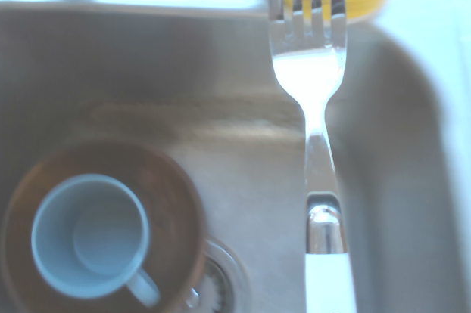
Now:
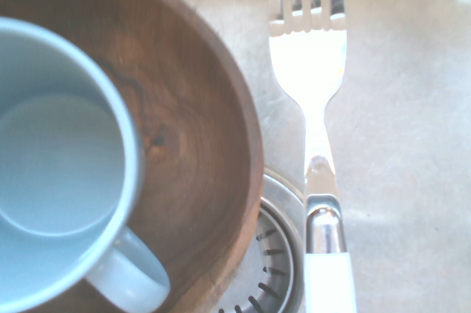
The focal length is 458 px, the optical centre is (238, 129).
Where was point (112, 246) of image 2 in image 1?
[135, 269]
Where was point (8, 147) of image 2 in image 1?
[89, 226]
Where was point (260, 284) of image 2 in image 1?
[208, 303]
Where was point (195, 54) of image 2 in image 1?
[179, 184]
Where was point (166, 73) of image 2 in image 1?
[165, 191]
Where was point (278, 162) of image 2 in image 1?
[221, 238]
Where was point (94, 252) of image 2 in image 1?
[129, 270]
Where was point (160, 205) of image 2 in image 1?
[159, 257]
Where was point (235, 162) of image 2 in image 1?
[195, 237]
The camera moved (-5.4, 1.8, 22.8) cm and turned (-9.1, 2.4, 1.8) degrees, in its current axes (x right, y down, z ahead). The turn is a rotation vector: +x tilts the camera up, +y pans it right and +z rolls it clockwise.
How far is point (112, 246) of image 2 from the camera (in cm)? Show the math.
Match in image 1: (135, 269)
Lens distortion: small
Corrected for the turn = (135, 269) rotated by (9.1, -2.4, -1.8) degrees = (122, 197)
Disparity in y = 197 - 246 = -49 px
Pixels from centre = 197 - 129 = 68 px
Depth = (focal length * move down - pixels from centre * move ahead) / disparity = (458 * 1.8 - 68 * 22.8) / (-49) = (824.4 - 1550.4) / (-49) = -726 / (-49) = 14.8 cm
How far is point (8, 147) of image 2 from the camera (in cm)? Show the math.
Match in image 1: (89, 226)
Lens distortion: small
Corrected for the turn = (89, 226) rotated by (9.1, -2.4, -1.8) degrees = (73, 158)
Disparity in x = 73 - 8 = 65 px
Pixels from centre = 73 - 238 = -165 px
Depth = (focal length * move right - pixels from centre * move ahead) / disparity = (458 * (-5.4) - (-165) * 22.8) / 65 = (-2473.2 - (-3762)) / 65 = 1288.8 / 65 = 19.8 cm
